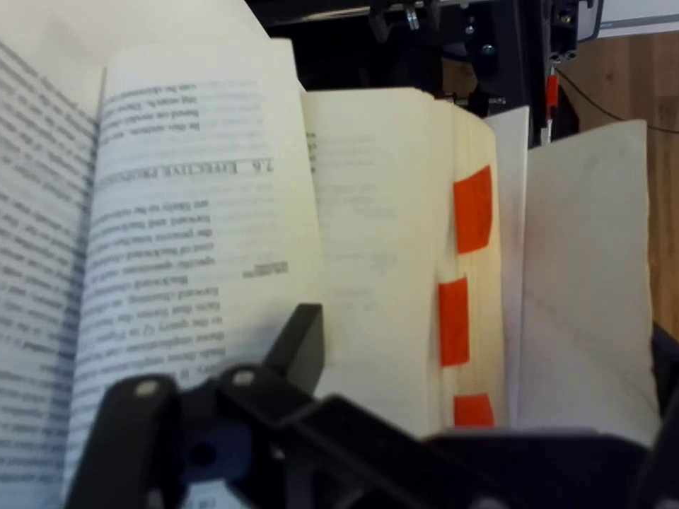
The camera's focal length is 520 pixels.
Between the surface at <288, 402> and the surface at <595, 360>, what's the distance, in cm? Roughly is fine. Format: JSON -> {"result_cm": 10}
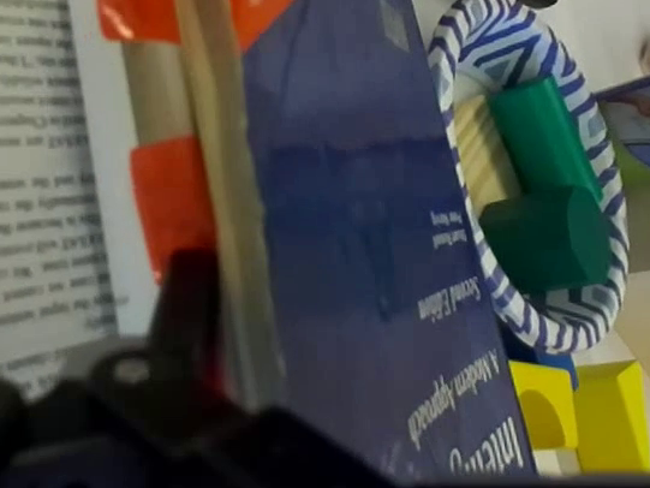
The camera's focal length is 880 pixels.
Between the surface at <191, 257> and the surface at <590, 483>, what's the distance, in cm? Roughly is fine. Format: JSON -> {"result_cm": 7}
